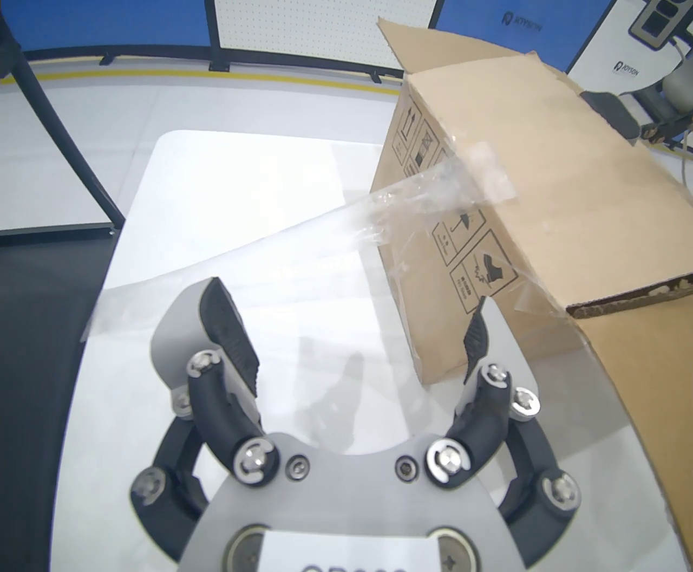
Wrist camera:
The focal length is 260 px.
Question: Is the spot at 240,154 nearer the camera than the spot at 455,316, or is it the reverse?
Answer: the spot at 455,316

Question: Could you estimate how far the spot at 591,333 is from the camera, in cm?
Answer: approx. 10.9cm

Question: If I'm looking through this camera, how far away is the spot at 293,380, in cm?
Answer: approx. 22.8cm

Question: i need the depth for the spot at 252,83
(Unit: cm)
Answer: approx. 171.1cm

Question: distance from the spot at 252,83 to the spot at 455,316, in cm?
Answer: approx. 222.1cm

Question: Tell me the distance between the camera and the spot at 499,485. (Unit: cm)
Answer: approx. 21.3cm

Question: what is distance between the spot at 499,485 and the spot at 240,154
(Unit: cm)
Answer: approx. 48.7cm

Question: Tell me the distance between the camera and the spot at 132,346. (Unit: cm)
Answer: approx. 21.5cm

